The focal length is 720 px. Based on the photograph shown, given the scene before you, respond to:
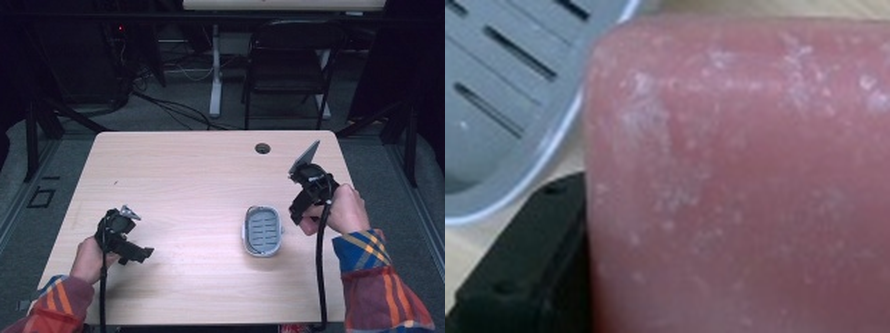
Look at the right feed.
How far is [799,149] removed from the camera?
2.89 inches

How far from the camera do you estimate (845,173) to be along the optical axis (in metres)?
0.073

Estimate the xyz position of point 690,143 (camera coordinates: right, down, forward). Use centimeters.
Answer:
(0.3, -0.2, 7.5)

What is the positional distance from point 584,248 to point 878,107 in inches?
1.48

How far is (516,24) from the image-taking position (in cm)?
18.2

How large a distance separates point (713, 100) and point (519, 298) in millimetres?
28

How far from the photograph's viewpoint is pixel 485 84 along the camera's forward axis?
0.185m

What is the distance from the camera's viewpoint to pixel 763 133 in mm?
74

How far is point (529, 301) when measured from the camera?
0.234 feet

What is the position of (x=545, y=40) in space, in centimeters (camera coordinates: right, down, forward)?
(-2.9, -3.0, 17.9)

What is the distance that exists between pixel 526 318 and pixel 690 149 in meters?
0.024

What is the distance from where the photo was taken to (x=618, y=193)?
0.079 meters

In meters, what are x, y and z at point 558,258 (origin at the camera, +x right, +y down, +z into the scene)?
(-0.012, 0.010, 0.080)

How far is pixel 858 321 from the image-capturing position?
0.251 ft

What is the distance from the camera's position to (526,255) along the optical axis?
0.079m

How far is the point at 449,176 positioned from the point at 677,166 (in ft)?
0.420
